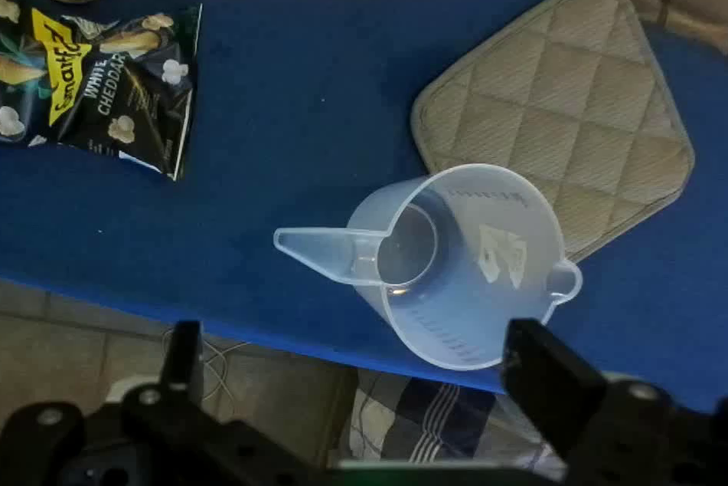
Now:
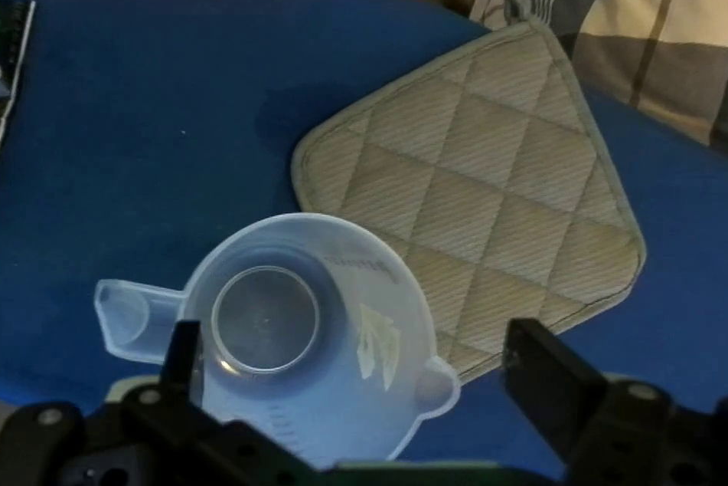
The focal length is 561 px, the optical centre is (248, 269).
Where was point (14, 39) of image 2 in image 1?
[195, 40]
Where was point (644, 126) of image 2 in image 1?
[692, 52]
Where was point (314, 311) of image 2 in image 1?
[433, 235]
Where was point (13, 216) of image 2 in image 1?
[196, 185]
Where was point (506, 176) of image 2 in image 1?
[582, 108]
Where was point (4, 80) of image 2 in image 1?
[190, 75]
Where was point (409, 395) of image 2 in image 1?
[540, 291]
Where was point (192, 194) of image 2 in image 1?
[333, 151]
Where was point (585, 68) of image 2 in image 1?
out of view
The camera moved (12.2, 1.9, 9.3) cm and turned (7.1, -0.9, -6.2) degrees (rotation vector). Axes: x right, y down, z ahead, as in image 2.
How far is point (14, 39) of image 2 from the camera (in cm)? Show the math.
In image 1: (195, 40)
Lens distortion: small
Corrected for the turn = (195, 40) rotated by (-7.1, 0.9, 6.2) degrees = (226, 114)
Disparity in x = 226 - 14 = 212 px
Pixels from centre = 226 - 248 = -22 px
Depth = (focal length * move right - pixels from centre * move ahead) / disparity = (561 * 12.2 - (-22) * 9.3) / 212 = (6844.2 - (-204.6)) / 212 = 7048.8 / 212 = 33.2 cm
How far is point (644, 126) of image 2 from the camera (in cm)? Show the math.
In image 1: (692, 52)
Lens distortion: small
Corrected for the turn = (692, 52) rotated by (-7.1, 0.9, 6.2) degrees = (708, 174)
Disparity in x = 708 - 644 = 64 px
Pixels from centre = 708 - 248 = 460 px
Depth = (focal length * move right - pixels from centre * move ahead) / disparity = (561 * 12.2 - 460 * 9.3) / 64 = (6844.2 - 4278) / 64 = 2566.2 / 64 = 40.1 cm
